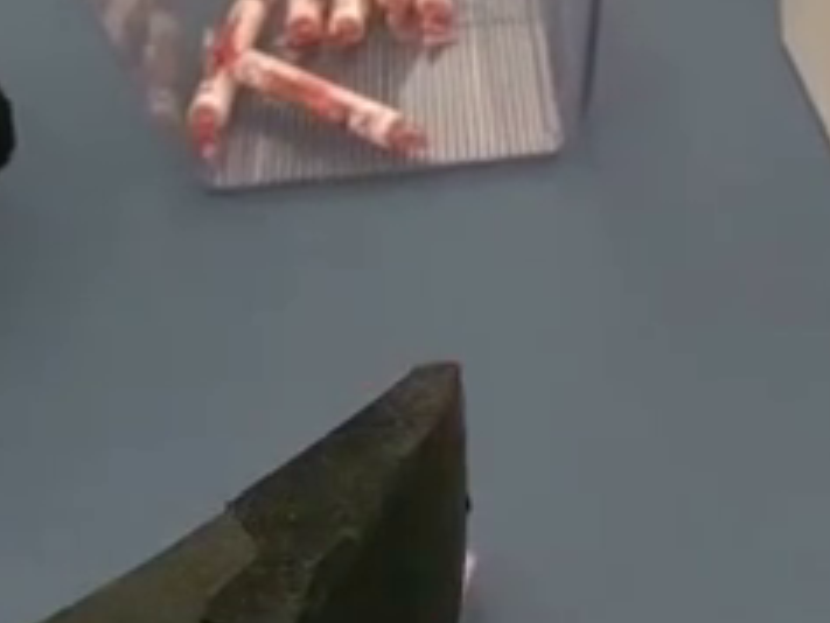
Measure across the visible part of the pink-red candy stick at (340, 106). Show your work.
Actual size ~ 6.2 cm
Edge pixels: (239, 61), (425, 144)
Size in the image = sqrt((425 - 239)**2 + (144 - 61)**2) = 204 px
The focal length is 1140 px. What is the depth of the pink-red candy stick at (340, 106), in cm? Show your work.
Depth = focal length * actual size / size in the image = 1140 * 6.2 / 204 = 34.6 cm
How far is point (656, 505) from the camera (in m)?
0.281
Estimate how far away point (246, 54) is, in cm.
32.4
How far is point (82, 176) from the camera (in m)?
0.377
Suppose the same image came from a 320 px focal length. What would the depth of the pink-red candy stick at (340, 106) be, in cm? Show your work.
Depth = focal length * actual size / size in the image = 320 * 6.2 / 204 = 9.7 cm
